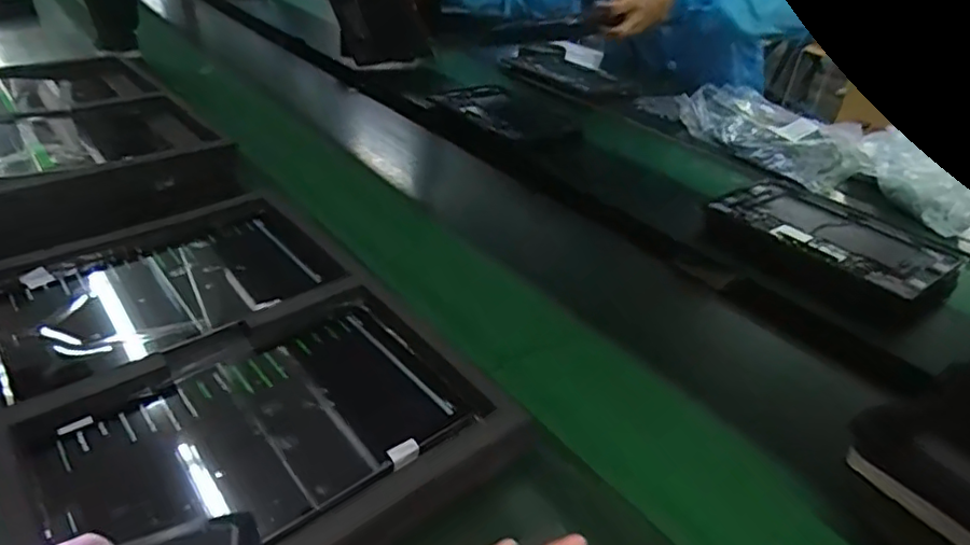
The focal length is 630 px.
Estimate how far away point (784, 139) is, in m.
1.011
